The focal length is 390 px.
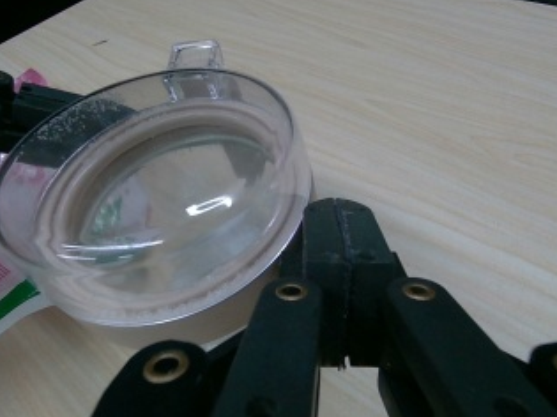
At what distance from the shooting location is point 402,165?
8.66 inches

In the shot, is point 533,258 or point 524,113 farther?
point 524,113

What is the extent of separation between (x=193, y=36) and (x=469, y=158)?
0.27 m

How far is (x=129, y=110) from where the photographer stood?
4.83 inches

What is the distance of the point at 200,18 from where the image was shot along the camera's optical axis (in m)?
0.37

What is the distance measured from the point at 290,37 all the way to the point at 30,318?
0.27m

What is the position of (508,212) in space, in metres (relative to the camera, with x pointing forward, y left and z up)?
(0.189, -0.118, -0.002)

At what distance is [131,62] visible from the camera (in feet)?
1.13

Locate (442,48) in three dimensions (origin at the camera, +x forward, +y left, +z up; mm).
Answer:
(280, -124, 120)

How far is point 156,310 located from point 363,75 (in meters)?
0.24

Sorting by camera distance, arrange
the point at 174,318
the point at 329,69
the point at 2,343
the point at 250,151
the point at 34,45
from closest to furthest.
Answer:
the point at 174,318
the point at 250,151
the point at 2,343
the point at 329,69
the point at 34,45

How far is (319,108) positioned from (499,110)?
0.377 feet

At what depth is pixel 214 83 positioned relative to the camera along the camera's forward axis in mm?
130

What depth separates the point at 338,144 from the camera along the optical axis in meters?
0.24

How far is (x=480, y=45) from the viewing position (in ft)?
0.90

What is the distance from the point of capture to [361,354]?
0.256ft

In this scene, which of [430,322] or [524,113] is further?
[524,113]

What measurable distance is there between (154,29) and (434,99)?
275 millimetres

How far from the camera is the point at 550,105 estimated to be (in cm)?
22.8

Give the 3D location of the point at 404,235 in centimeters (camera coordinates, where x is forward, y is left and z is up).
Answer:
(19.2, -6.4, -1.4)

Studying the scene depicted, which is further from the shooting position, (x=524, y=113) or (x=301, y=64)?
(x=301, y=64)

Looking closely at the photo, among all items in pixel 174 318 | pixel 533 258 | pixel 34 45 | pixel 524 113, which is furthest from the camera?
pixel 34 45

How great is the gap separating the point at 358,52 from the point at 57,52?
0.946 ft
